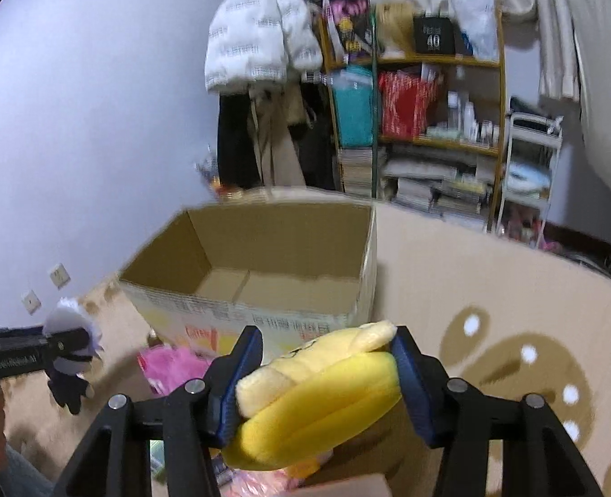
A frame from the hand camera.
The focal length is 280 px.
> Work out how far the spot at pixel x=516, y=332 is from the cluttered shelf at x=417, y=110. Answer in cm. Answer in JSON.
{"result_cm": 90.8}
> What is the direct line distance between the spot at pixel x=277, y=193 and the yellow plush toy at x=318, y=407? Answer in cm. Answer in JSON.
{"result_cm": 63.5}
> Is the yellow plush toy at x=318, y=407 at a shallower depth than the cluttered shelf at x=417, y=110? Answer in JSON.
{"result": true}
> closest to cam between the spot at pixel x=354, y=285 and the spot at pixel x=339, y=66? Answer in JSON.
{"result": "spot at pixel x=354, y=285"}
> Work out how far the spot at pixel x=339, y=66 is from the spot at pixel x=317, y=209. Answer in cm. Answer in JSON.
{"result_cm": 96.4}
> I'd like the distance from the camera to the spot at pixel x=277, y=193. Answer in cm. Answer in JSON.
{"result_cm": 67.9}
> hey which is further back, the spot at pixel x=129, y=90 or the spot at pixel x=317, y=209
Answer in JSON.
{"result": "spot at pixel x=129, y=90"}
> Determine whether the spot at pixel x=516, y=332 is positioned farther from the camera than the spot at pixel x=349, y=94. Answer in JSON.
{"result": false}
